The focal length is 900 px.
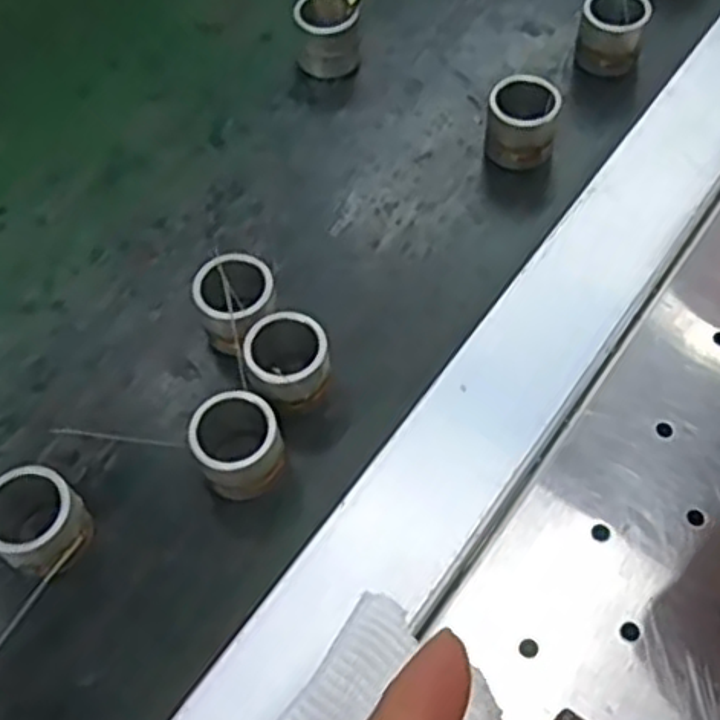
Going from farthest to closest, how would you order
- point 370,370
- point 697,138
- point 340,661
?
1. point 697,138
2. point 370,370
3. point 340,661

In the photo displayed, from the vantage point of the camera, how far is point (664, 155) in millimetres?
321

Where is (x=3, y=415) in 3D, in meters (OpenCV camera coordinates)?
(-0.113, 0.017, 0.283)

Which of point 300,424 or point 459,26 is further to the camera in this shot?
point 459,26

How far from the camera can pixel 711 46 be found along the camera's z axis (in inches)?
13.75

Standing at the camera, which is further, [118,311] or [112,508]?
[118,311]

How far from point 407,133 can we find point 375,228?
0.153ft

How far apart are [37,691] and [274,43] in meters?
0.26

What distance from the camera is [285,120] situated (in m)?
0.34

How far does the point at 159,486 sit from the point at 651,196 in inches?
7.61

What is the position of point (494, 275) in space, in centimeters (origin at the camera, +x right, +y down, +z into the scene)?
(4.6, -2.9, 30.8)

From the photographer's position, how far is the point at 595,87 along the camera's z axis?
0.35m

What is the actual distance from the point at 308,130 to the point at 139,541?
0.555ft

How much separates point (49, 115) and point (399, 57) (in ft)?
0.46

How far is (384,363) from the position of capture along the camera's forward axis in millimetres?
293

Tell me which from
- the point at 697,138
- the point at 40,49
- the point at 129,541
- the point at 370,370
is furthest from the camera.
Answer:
the point at 40,49

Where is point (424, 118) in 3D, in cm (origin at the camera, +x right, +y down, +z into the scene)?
(2.4, -9.2, 34.2)

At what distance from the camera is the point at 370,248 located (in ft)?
1.02

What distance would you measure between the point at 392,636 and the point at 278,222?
0.15 meters

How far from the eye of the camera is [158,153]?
0.34 meters

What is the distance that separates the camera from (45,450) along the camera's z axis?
27.7 centimetres

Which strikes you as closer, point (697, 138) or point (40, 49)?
point (697, 138)

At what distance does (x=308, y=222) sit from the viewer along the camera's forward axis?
1.042 feet
